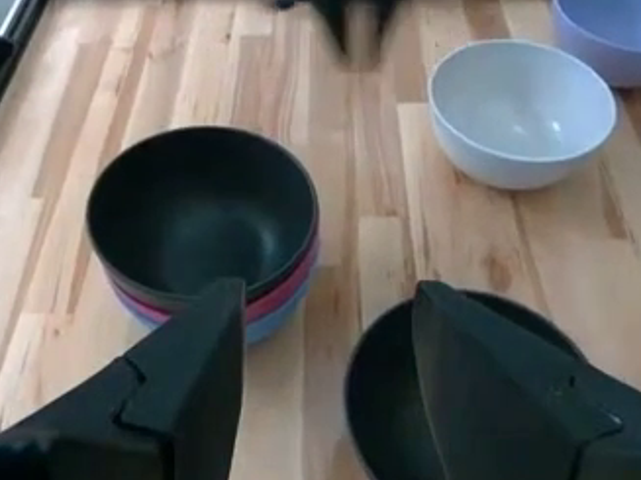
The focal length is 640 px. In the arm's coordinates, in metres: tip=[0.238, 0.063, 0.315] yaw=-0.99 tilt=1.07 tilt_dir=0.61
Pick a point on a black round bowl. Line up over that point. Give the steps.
Black round bowl: pixel (202, 202)
Going straight down, the gripper lands: below the picture
Gap right in the picture ≈ -0.086 m
Gap up in the picture ≈ 0.266 m
Picture right, in the arm's axes = (cos(yaw), sin(yaw)) = (cos(-0.99), sin(-0.99)) = (0.549, -0.836)
Picture up, in the arm's axes = (-sin(yaw), cos(yaw)) = (0.836, 0.549)
Move = gap right * picture right + gap up * picture up = -0.086 * (0.549, -0.836) + 0.266 * (0.836, 0.549) = (0.175, 0.218) m
Target = tip + move = (0.238, 0.063) + (0.175, 0.218) = (0.413, 0.281) m
Distance to move = sqrt(0.175^2 + 0.218^2) = 0.280 m
Lined up already (within 0.02 m)? 0.280 >= 0.02, so no
